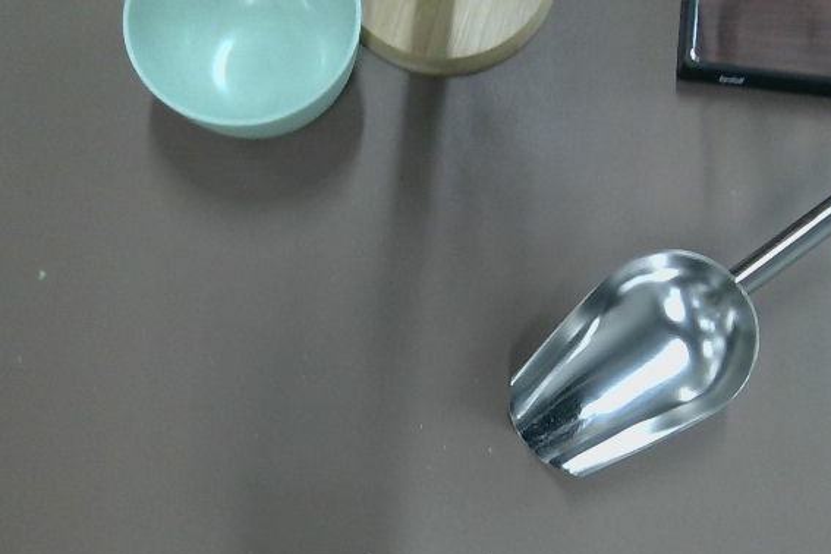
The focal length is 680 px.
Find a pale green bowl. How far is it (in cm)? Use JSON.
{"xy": [255, 69], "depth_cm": 43.0}
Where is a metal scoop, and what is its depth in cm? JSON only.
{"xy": [655, 351], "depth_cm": 39.4}
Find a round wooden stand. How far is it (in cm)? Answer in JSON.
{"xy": [437, 37], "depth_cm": 43.4}
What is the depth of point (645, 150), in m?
0.44
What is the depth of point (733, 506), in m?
0.41
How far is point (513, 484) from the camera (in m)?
0.40
